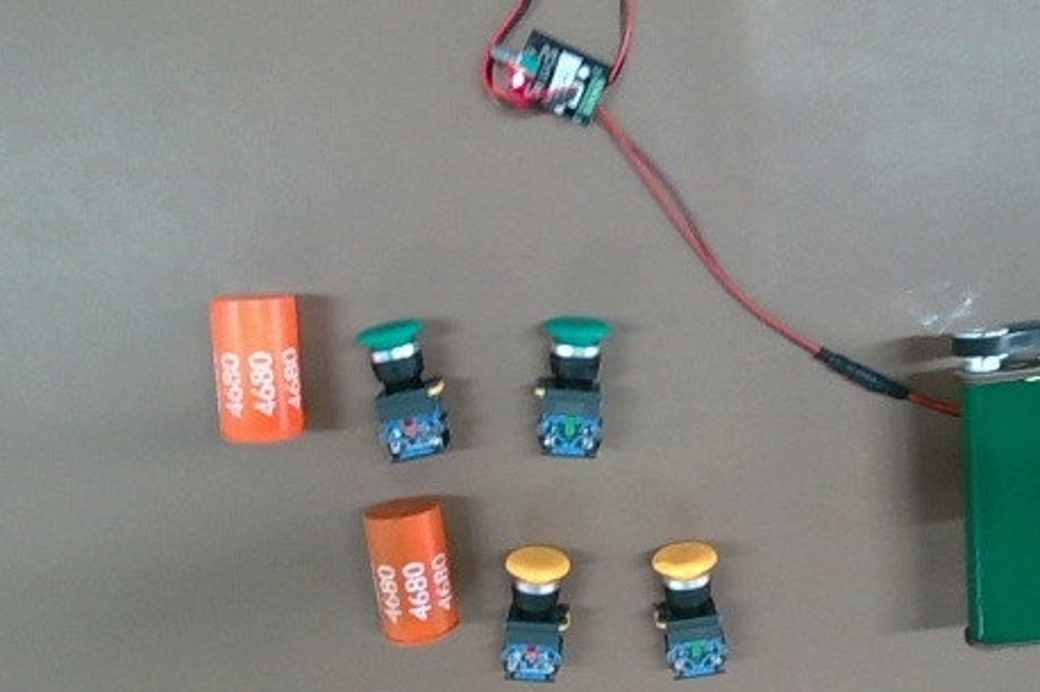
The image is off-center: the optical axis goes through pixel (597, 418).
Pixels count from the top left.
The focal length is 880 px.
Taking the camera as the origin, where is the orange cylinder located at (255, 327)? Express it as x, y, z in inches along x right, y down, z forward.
-7.4, -2.0, 19.0

